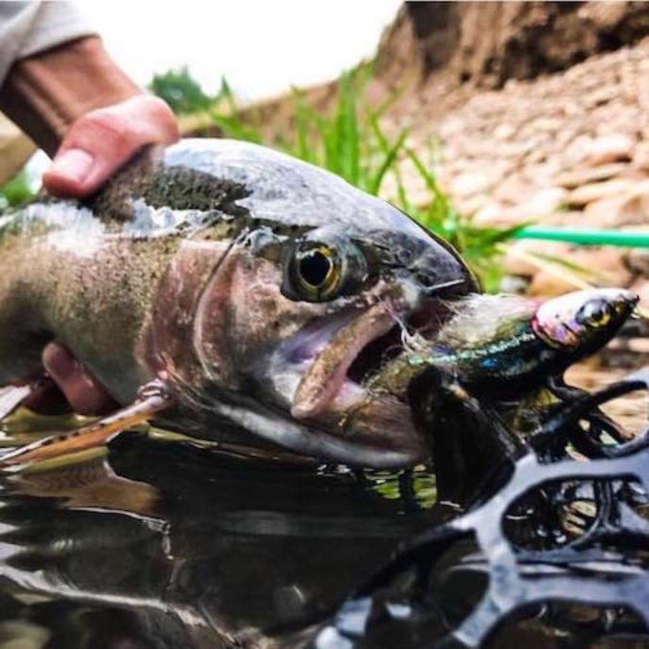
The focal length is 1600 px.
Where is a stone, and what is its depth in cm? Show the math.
Location: (590, 174)
Opposite edges: (555, 182), (628, 165)
Size in the image = √((628 − 555)² + (182 − 165)²) = 75 px
Physical size ≈ 11.0 cm
Distance from the camera = focal length × physical size ÷ size in the image = 1600 × 11.0 ÷ 75 = 234.7 cm
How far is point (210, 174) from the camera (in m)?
0.780
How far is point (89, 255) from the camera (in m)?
0.818
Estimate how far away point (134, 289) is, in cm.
78.1
